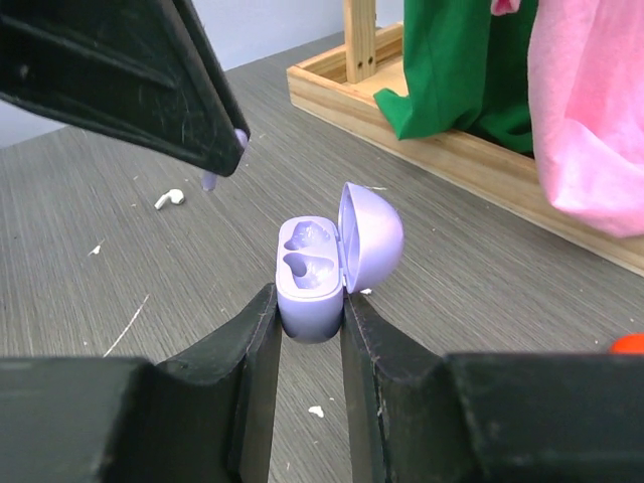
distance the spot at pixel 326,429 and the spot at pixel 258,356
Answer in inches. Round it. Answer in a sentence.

The spot at pixel 258,356 lies at a distance from the spot at pixel 326,429 of about 7 in.

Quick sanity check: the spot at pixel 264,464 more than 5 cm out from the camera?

yes

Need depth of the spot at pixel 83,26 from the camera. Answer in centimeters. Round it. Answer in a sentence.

The depth of the spot at pixel 83,26 is 12 cm.

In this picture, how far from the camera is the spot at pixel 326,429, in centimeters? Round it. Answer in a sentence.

Seen from the camera, the spot at pixel 326,429 lies at a depth of 25 cm.

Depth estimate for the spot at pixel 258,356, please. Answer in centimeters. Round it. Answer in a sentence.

The estimated depth of the spot at pixel 258,356 from the camera is 9 cm.

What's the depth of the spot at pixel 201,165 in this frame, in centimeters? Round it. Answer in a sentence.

The spot at pixel 201,165 has a depth from the camera of 15 cm.

